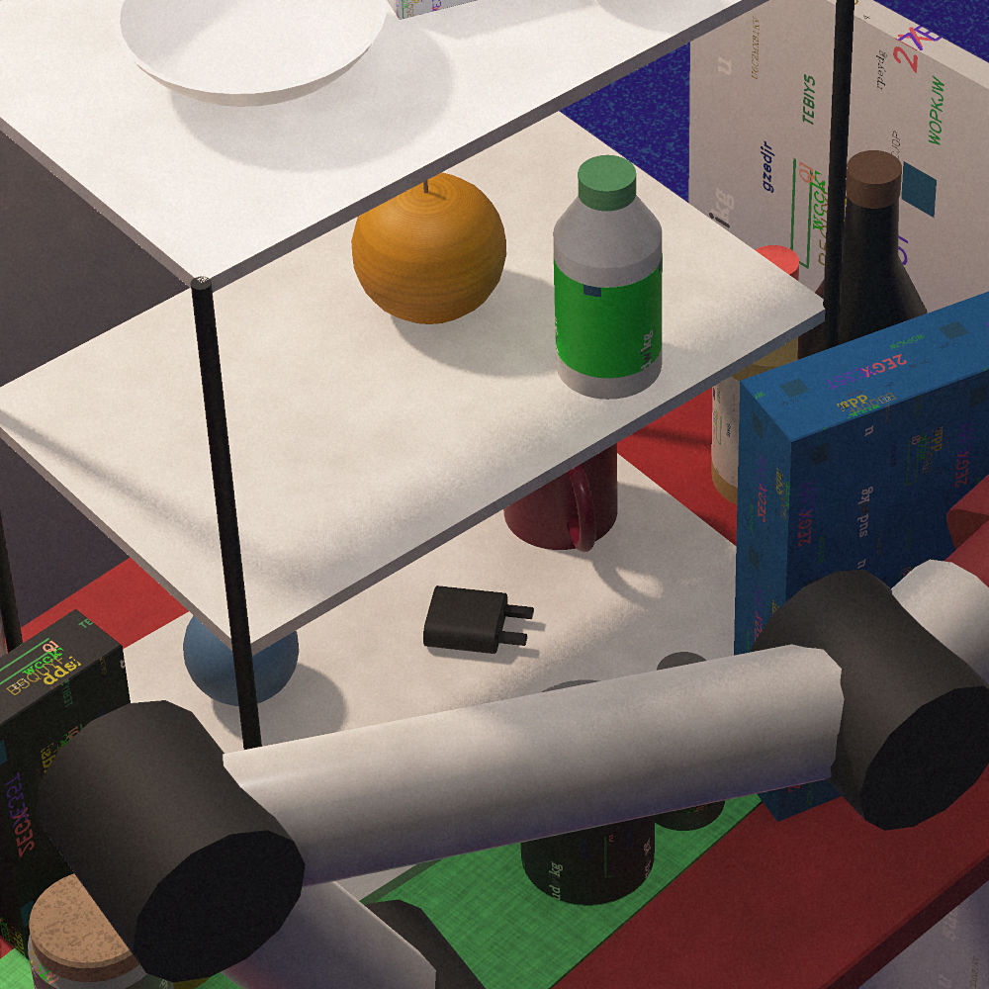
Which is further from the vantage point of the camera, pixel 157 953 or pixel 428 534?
pixel 428 534

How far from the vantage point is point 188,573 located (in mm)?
1826

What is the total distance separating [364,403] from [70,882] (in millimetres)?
298

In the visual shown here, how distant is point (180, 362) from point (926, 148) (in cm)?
54.8

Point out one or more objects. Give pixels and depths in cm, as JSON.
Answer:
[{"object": "bottle", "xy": [608, 285], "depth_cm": 185.8}, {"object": "jar", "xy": [80, 944], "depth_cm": 181.0}]

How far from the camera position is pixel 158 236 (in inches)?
64.90

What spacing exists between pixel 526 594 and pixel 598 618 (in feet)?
0.16

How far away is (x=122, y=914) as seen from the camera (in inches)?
61.86

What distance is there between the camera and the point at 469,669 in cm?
209.9

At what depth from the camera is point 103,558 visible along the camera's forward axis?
8.282ft

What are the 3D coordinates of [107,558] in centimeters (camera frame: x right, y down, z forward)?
(-27.2, 4.5, 252.8)

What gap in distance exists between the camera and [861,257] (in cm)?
199.0

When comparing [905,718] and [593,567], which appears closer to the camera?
[905,718]

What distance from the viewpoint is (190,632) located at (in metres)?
2.05

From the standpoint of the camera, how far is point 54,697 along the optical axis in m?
1.86

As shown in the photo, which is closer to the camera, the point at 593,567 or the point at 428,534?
the point at 428,534

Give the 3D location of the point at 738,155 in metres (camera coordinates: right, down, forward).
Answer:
(0.162, -0.225, 2.388)

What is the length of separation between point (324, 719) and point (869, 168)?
44.5cm
